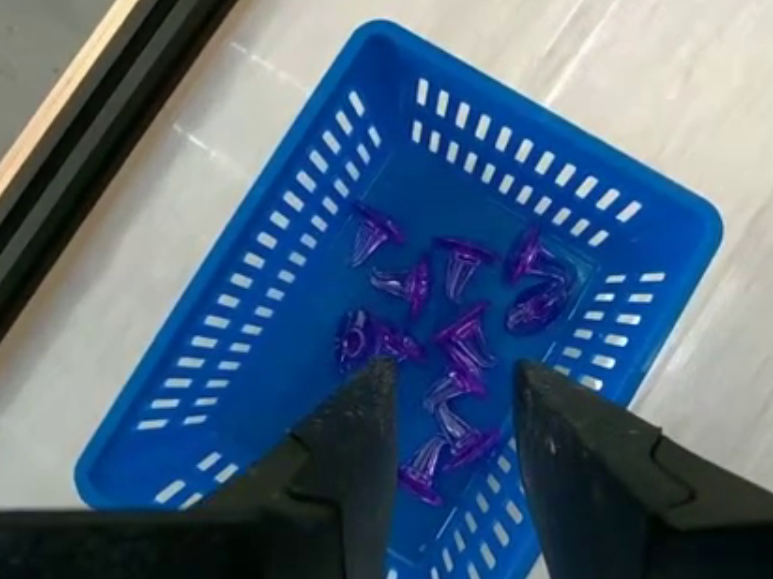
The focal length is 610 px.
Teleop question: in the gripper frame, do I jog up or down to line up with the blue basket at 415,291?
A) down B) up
A
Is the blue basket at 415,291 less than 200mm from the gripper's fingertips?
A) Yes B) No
A
